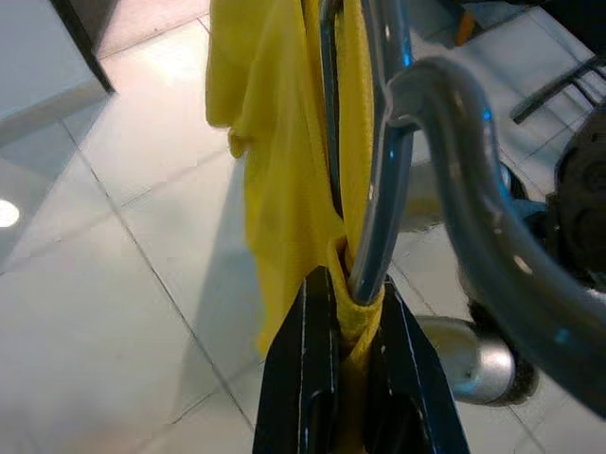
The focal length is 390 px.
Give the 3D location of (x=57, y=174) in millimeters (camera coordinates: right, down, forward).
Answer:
(-596, -122, 912)

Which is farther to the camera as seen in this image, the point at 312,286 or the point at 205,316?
the point at 205,316

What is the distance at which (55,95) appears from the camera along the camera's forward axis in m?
0.943

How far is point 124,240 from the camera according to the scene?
0.881 meters

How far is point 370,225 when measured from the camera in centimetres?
6.2

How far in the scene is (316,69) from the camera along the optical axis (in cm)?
11.6

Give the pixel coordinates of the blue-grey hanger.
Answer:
(379, 188)

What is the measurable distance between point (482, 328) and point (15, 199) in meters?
1.014

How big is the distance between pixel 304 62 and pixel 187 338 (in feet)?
2.701

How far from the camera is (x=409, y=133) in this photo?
6.2cm

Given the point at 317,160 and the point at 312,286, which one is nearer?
the point at 312,286

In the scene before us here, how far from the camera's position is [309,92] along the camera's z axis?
117mm

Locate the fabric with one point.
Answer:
[284, 142]

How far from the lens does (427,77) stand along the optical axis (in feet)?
0.198

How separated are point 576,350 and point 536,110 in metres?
1.288

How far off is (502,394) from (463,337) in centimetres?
7.9

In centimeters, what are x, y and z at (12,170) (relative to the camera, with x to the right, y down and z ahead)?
(-69.8, -13.0, 90.7)

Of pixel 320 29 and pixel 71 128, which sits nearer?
pixel 320 29

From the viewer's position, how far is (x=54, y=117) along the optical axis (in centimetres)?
94.7
